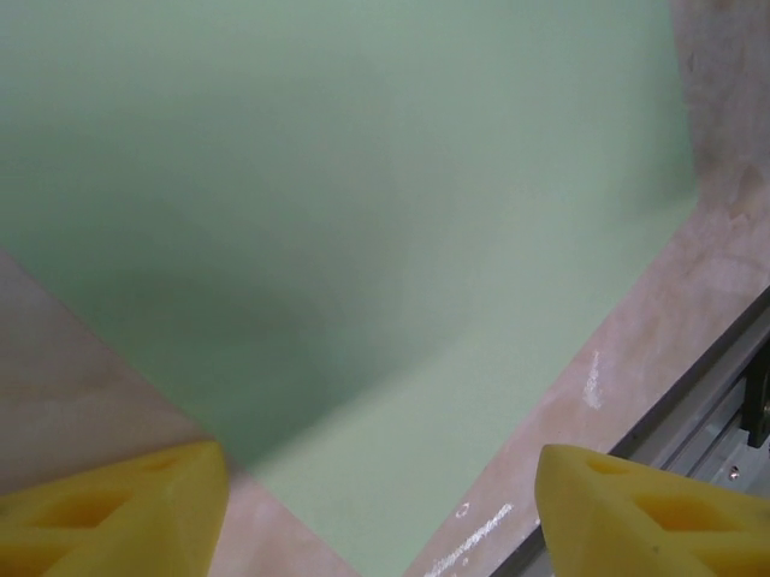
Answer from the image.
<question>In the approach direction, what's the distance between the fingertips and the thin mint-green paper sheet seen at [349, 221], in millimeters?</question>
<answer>28 millimetres</answer>
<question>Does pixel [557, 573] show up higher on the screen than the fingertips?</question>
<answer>no</answer>
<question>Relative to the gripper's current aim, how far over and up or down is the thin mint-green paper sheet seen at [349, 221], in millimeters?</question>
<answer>left: 7 millimetres and up: 41 millimetres</answer>
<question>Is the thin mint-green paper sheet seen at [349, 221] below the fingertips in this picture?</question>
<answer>no</answer>
